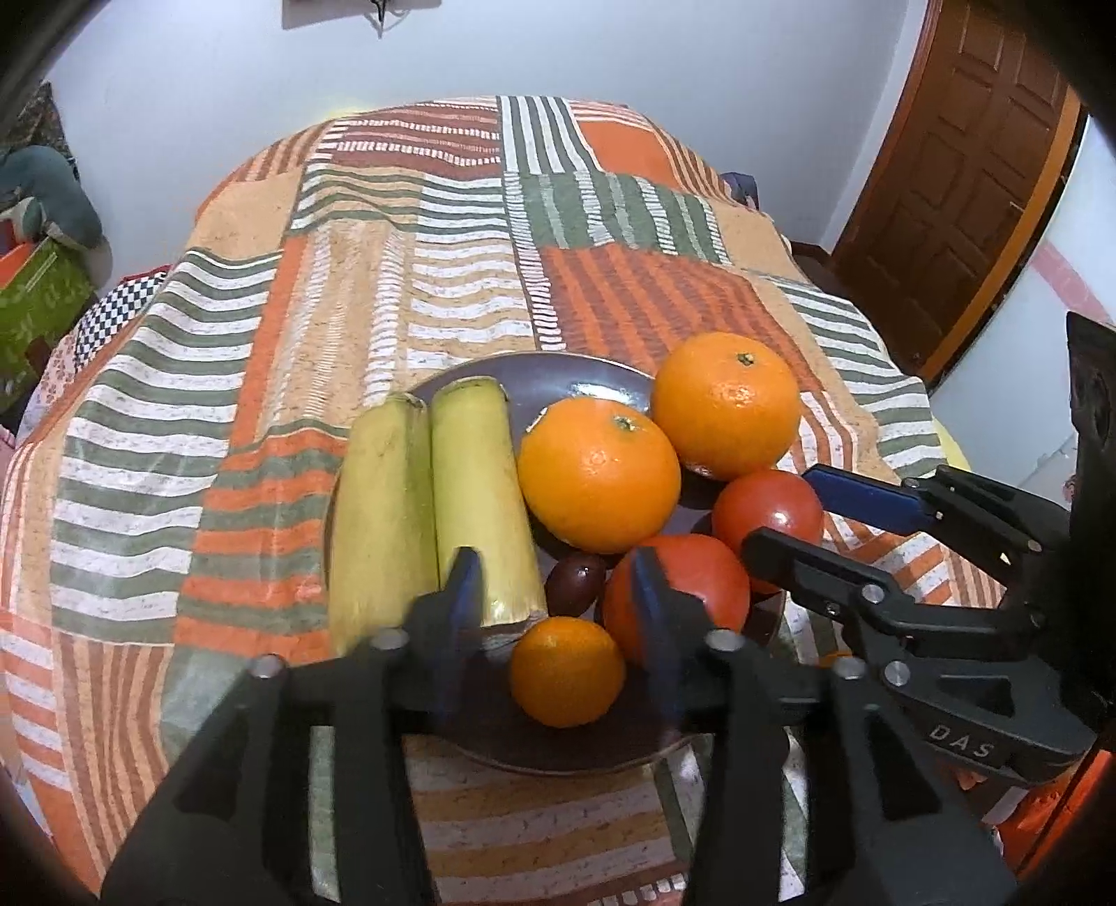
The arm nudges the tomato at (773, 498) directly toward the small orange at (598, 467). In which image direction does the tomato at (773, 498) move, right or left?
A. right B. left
B
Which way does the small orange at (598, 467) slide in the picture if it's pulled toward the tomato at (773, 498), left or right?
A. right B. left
A
